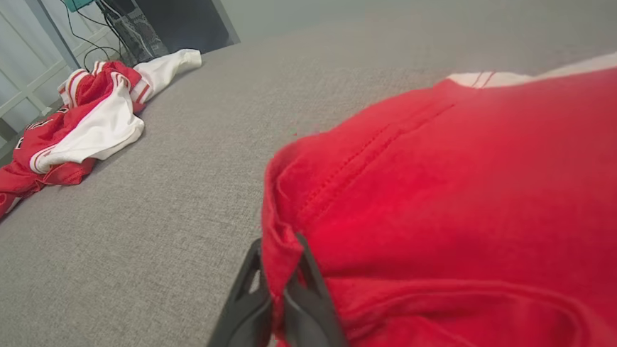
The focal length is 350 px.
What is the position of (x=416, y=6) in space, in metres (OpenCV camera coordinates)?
(0.087, -0.136, 0.313)

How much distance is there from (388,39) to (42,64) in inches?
101.28

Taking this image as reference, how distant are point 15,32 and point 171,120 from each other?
241.7 cm

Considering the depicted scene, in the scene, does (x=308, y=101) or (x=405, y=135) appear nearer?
(x=405, y=135)

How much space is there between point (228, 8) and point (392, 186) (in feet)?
2.728

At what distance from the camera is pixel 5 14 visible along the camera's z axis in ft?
6.338

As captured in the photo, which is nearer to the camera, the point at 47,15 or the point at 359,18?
the point at 359,18

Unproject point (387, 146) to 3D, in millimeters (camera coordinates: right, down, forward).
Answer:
(25, -8, 118)

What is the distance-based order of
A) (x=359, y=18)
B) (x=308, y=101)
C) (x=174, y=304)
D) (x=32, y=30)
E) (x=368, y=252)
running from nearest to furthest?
(x=368, y=252)
(x=174, y=304)
(x=308, y=101)
(x=359, y=18)
(x=32, y=30)

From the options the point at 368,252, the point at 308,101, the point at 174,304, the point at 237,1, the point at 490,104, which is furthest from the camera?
the point at 237,1

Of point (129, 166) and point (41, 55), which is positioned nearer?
point (129, 166)

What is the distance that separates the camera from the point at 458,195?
10.2cm

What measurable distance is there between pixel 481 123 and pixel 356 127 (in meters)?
0.038

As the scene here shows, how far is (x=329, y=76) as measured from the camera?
27.1cm

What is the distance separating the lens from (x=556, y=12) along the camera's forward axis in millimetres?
224

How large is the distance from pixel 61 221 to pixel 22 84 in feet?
7.492

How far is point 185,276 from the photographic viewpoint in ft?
0.588

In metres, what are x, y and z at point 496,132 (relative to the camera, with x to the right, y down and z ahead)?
(0.054, -0.012, 0.110)

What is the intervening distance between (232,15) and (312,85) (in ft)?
2.158

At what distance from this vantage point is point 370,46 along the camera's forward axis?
0.284 meters

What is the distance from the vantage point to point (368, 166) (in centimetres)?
11.5

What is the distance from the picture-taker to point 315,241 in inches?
4.21

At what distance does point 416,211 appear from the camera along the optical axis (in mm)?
103
